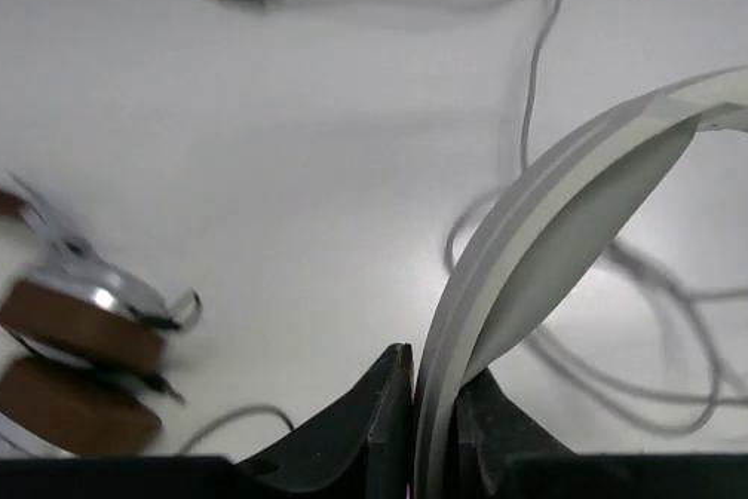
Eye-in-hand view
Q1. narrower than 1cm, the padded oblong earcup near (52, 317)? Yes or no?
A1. No

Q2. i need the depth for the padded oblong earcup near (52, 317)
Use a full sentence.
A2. The padded oblong earcup near (52, 317) appears at a camera distance of 27.5cm.

